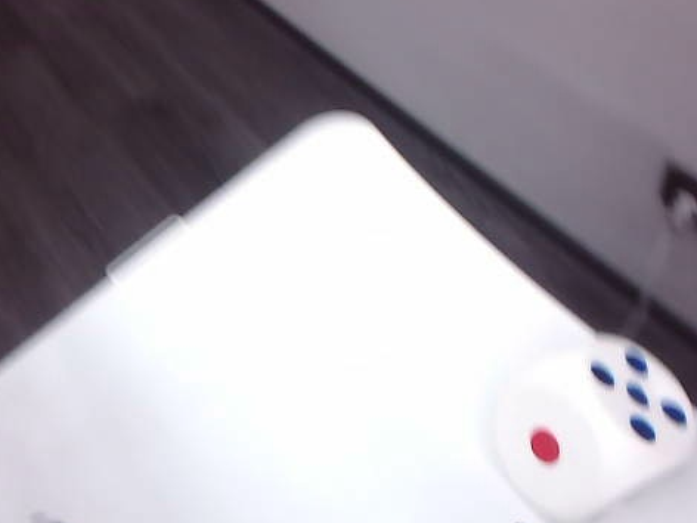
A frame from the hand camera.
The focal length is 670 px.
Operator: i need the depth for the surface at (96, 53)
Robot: Approximately 6.1 feet.
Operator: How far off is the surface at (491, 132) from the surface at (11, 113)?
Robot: I get 4.2 feet.
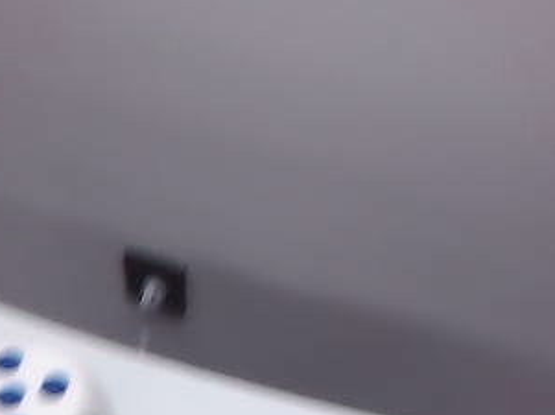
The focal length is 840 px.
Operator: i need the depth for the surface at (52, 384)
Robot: Approximately 1.6 feet.
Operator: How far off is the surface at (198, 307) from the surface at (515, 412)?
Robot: I get 1.4 feet.
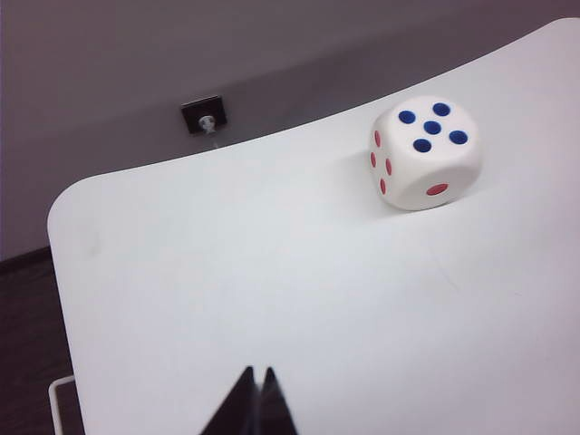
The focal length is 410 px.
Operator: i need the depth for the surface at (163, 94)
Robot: Approximately 2.7 feet.
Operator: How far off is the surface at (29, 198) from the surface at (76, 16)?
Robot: I get 1.6 feet.
